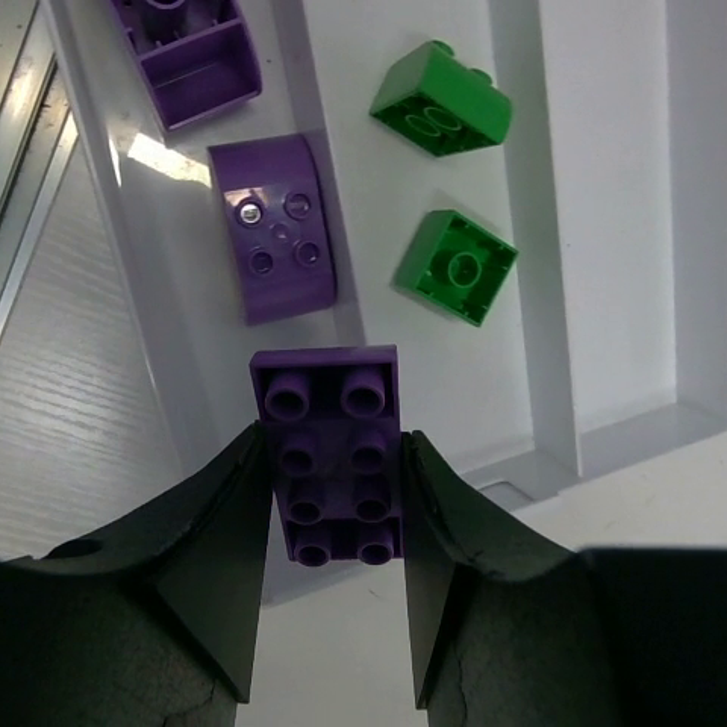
Between the purple brick at (327, 400) and the square green lego at (456, 265), which is nearer the lens?
=> the purple brick
Quick check: width of the square green lego at (456, 265)? Round it.
=> 4 centimeters
The purple brick at (327, 400) to the white tray at (661, 182), how far? Round it.
=> 20 centimeters
